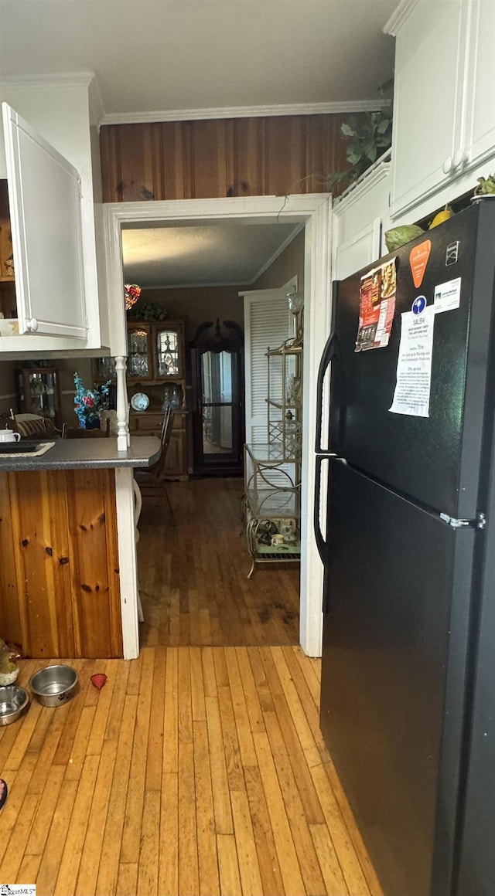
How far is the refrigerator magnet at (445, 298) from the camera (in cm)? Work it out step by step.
Edge pixels: (460, 278), (435, 313)
Real size ≈ 7.9 cm
Apparent size = √((460 − 435)² + (313 − 278)²) = 43 px
Focal length ≈ 490 px
Depth = focal length × real size ÷ apparent size = 490 × 7.9 ÷ 43 = 90.0 cm
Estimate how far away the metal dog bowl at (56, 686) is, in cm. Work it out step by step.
Edge pixels: (29, 684), (78, 684)
Real size ≈ 21.8 cm
Apparent size = 78 − 29 = 49 px
Depth = focal length × real size ÷ apparent size = 490 × 21.8 ÷ 49 = 218.0 cm
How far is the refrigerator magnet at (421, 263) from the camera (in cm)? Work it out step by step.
Edge pixels: (428, 239), (415, 287)
Real size ≈ 10.2 cm
Apparent size = √((428 − 415)² + (287 − 239)²) = 50 px
Depth = focal length × real size ÷ apparent size = 490 × 10.2 ÷ 50 = 100.0 cm
